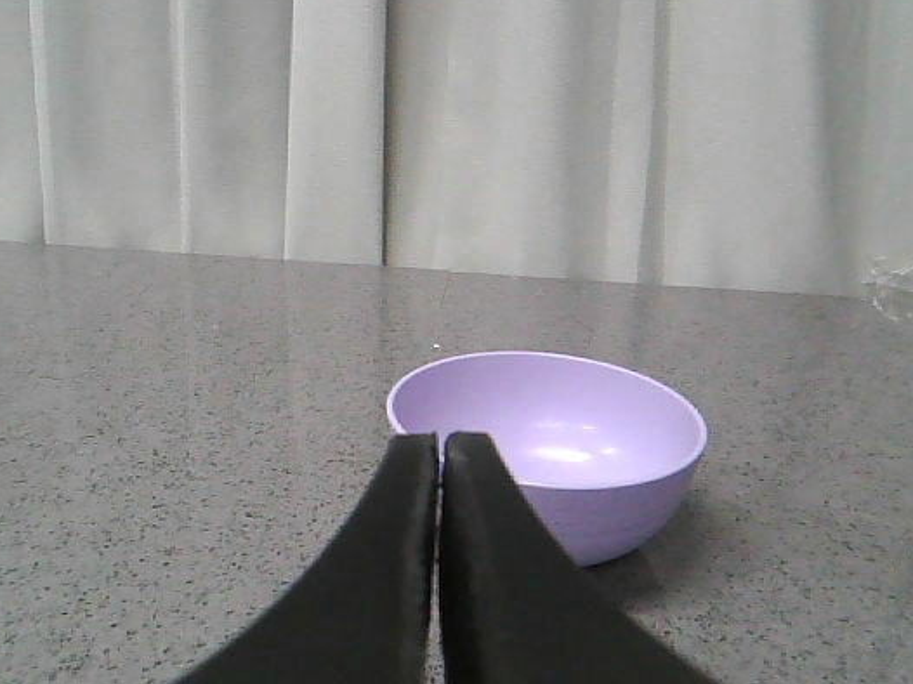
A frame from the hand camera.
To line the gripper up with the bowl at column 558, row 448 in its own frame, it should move 57 millimeters to the right and 152 millimeters down.
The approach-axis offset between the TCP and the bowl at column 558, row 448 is 256 millimeters.
